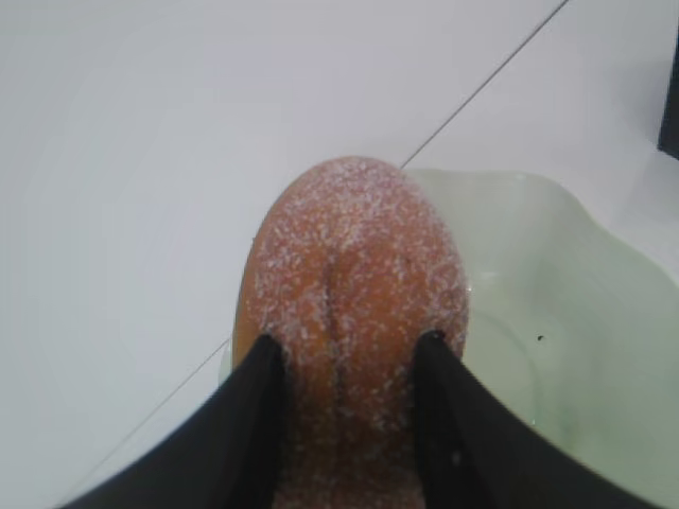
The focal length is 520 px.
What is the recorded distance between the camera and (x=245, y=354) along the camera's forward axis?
0.352ft

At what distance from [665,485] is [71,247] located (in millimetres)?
445

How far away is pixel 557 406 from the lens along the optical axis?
10.26 inches

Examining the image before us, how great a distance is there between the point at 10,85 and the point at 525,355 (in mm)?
608

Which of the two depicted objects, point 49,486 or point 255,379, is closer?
point 255,379

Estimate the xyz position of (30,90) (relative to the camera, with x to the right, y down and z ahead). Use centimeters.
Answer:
(-33.3, -15.7, 56.7)

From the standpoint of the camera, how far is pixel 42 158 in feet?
1.69

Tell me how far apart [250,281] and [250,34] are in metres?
0.39

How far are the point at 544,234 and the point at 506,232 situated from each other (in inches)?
1.05

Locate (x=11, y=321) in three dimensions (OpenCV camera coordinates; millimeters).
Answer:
(-279, 72, 447)

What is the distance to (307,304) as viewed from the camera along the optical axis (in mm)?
108

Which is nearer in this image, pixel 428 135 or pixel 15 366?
pixel 428 135

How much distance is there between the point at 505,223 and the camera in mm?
286

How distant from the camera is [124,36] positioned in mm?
531

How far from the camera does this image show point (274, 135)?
0.40m

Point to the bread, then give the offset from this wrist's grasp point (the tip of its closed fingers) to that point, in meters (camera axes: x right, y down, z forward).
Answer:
(350, 287), offset (0.000, -0.021, -0.011)

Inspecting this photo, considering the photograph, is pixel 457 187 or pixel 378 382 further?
pixel 457 187

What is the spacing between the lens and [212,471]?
6.9 cm
